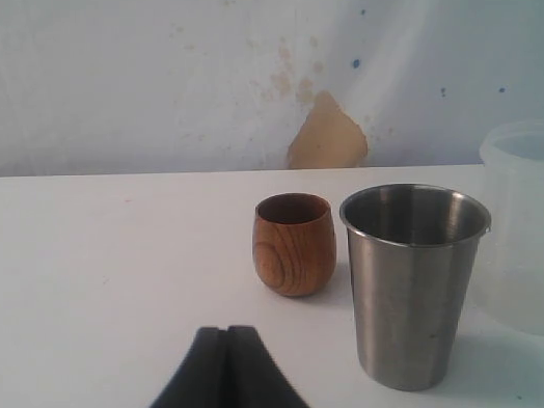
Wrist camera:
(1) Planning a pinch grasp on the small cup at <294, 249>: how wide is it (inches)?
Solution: ~2.6 inches
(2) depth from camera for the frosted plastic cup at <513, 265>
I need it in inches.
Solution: ~14.6 inches
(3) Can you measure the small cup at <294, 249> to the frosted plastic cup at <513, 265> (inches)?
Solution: ~6.1 inches
